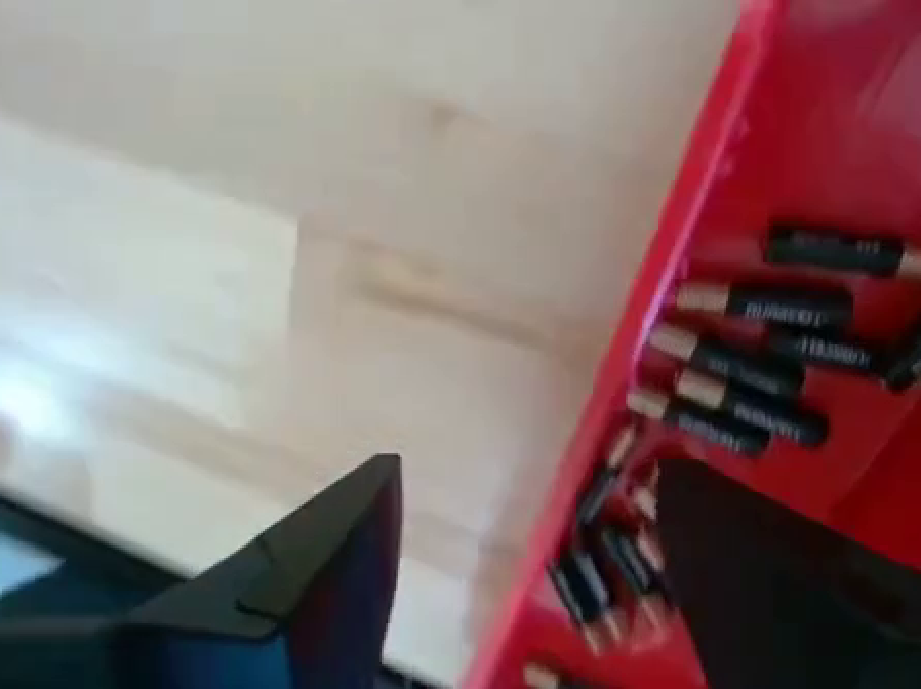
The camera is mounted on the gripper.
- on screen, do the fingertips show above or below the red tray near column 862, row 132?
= below
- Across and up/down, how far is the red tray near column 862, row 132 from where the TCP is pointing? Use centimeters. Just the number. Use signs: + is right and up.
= (+8.0, +5.3)
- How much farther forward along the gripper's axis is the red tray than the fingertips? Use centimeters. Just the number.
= 7.1
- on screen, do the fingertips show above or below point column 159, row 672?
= above
